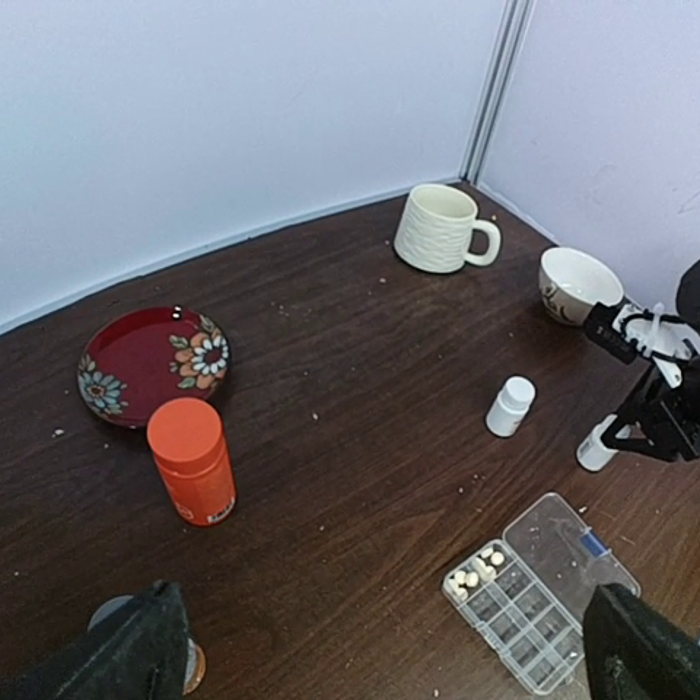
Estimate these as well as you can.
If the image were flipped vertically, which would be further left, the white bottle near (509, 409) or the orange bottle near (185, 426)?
the orange bottle
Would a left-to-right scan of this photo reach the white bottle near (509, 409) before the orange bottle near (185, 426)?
no
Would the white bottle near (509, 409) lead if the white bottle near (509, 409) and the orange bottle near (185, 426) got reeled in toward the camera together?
no
